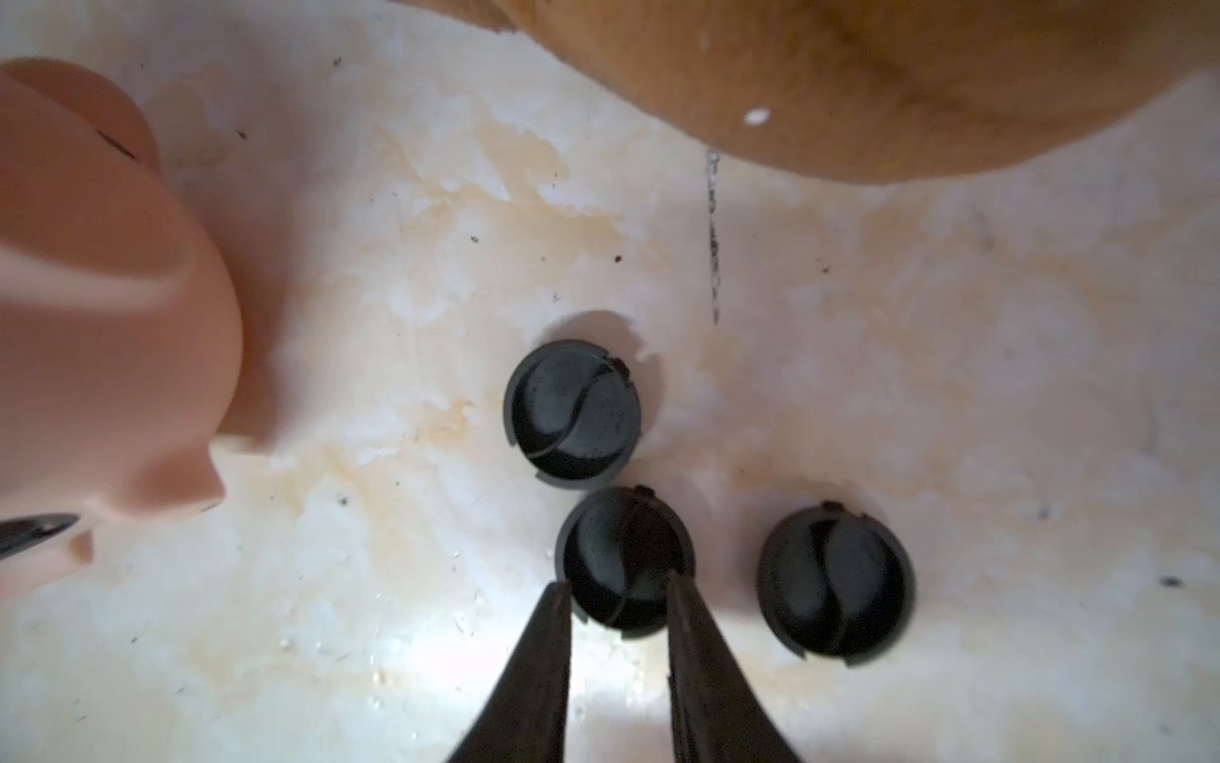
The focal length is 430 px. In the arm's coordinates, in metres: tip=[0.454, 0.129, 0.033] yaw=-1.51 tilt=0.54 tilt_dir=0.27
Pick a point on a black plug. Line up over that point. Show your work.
Black plug: at (623, 561)
Going straight down, the gripper lands at: (624, 582)
Error right in the picture ≈ 0.000 m
Error up in the picture ≈ 0.005 m
Picture right, in the arm's axes = (cos(yaw), sin(yaw)) = (cos(-1.51), sin(-1.51)) = (0.061, -0.998)
Picture up, in the arm's axes = (-sin(yaw), cos(yaw)) = (0.998, 0.061)
Move = error right * picture right + error up * picture up = 0.000 * (0.061, -0.998) + 0.005 * (0.998, 0.061) = (0.005, 0.000) m
New position = tip + move = (0.454, 0.129) + (0.005, 0.000) = (0.459, 0.129) m
Length of the move = sqrt(0.005^2 + 0.000^2) = 0.005 m
Lined up before the move (within 0.02 m)? 0.005 < 0.02, so yes
